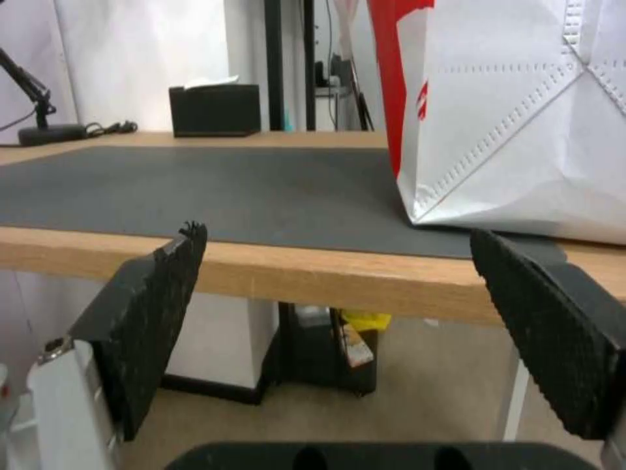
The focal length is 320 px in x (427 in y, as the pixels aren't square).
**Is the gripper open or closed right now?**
The gripper is open, with its two fingers spread apart.

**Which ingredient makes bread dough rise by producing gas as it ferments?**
Yeast

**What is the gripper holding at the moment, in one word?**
Nothing

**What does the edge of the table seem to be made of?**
The table's edge seems to be made of light-coloured wood.

**Find the depth of point (x=557, y=62). Report lengths in cm. No need to be exact.**
21 cm

**distance from camera to the black tissue box at (x=214, y=109)? Report lengths in cm. No need to be exact.**
78 cm

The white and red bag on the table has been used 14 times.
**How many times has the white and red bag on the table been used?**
The white and red bag has been used 14 times.

